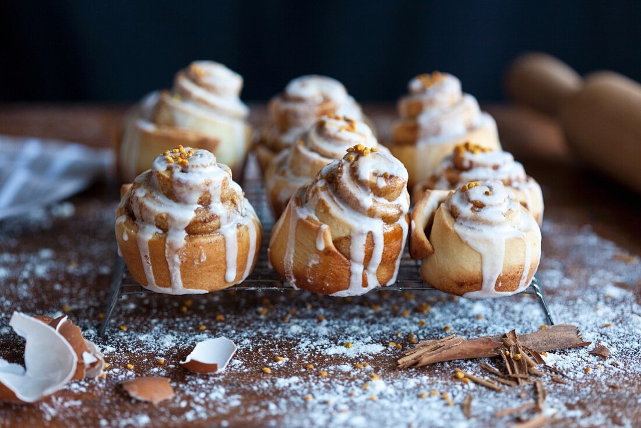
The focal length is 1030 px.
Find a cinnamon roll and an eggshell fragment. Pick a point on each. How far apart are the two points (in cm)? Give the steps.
Cinnamon roll: at (345, 227), depth ≈ 49.9 cm
Eggshell fragment: at (78, 346), depth ≈ 48.2 cm
Difference in the image plane ≈ 13.7 cm
Depth difference = 49.9 − 48.2 = 1.7 cm
Total distance = √(difference in the image plane² + depth difference²) = √(13.7² + 1.7²) = 13.8 cm
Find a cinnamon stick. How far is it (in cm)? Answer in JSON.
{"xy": [492, 345], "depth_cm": 50.8}
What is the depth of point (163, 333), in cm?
52.6
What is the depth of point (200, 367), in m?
0.489
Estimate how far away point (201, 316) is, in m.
0.543
